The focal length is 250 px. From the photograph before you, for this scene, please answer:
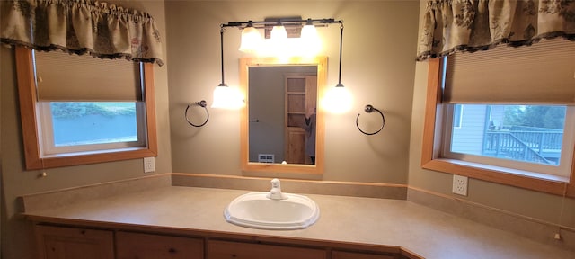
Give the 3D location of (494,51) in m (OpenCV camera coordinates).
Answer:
(1.01, -0.38, 1.20)

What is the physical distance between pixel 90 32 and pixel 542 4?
213cm

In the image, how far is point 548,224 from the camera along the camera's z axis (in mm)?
1096

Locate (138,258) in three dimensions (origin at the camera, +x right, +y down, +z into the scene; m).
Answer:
(-0.79, 0.69, 1.30)

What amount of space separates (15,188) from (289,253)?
5.13 ft

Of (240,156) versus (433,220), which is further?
(240,156)

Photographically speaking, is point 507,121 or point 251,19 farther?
point 251,19

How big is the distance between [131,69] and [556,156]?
239cm

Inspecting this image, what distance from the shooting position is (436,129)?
1.42m

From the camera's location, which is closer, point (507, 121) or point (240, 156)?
point (507, 121)

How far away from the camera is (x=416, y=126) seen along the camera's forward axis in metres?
1.49

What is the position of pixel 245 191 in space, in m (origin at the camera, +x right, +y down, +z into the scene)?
(-0.29, 0.43, 1.71)

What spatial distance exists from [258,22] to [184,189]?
1.24 m

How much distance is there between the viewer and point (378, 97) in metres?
1.54

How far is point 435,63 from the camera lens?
54.0 inches

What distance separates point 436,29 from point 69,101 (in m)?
2.10

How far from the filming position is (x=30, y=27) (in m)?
1.29

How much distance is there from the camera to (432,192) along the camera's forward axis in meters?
1.45

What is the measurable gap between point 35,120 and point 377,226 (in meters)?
1.95

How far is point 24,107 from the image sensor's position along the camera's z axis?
1348mm

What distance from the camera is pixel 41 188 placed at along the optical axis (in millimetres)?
1422
